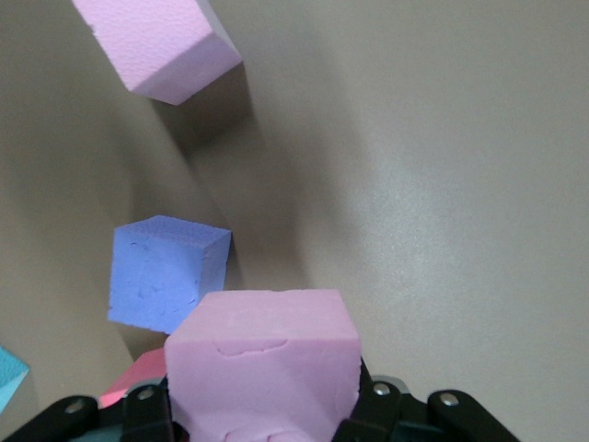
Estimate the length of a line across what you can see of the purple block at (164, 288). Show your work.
Real size ≈ 8.2 cm
Opposite edges: (158, 331), (175, 217)
Size in pixels = √((175 - 158)² + (331 - 217)²) = 115 px
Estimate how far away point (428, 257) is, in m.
0.257
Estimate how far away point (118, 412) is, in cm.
11.0
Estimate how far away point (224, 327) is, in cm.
11.7
